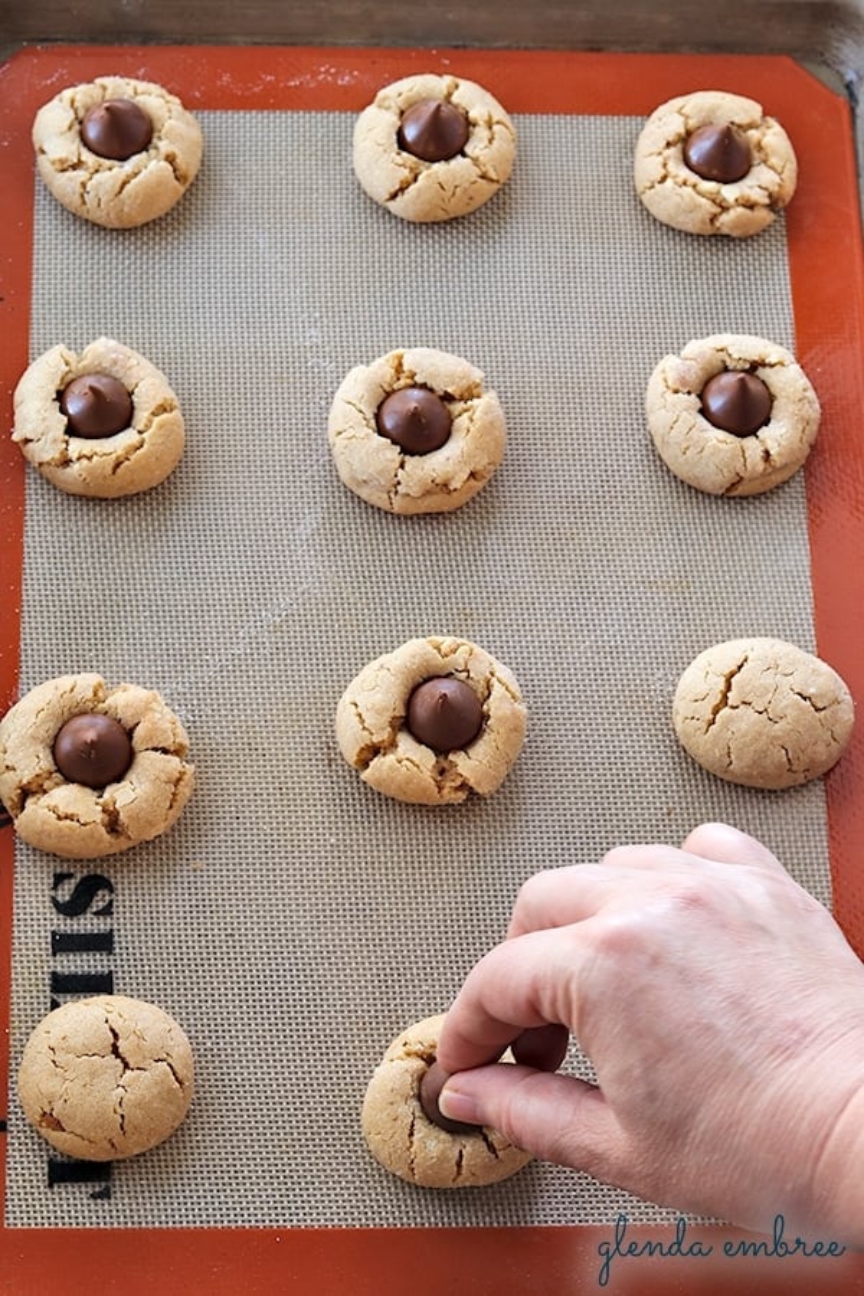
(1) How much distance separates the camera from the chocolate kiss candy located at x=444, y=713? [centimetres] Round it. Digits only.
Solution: 60
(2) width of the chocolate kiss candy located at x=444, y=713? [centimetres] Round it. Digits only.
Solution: 2
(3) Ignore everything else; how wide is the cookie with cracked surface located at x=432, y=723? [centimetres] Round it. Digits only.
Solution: 5
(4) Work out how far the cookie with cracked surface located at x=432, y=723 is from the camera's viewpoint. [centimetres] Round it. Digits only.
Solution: 60
